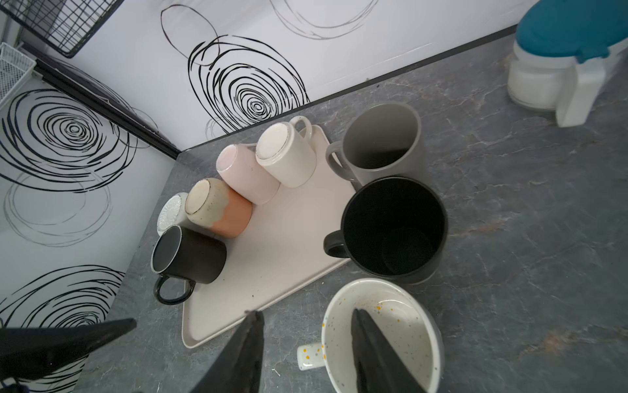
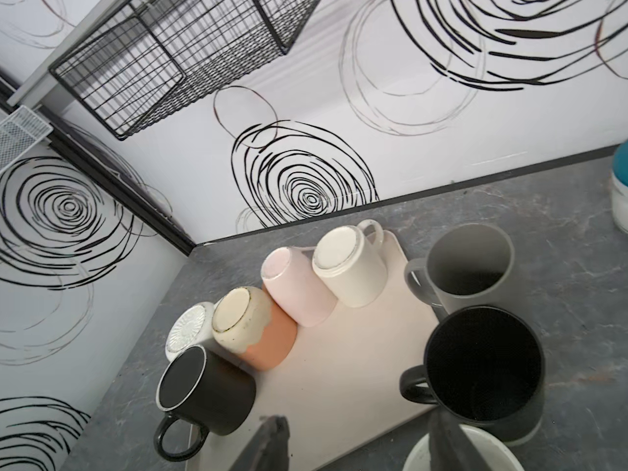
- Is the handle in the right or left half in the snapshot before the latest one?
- left
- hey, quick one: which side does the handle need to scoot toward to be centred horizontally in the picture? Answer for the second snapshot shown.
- right
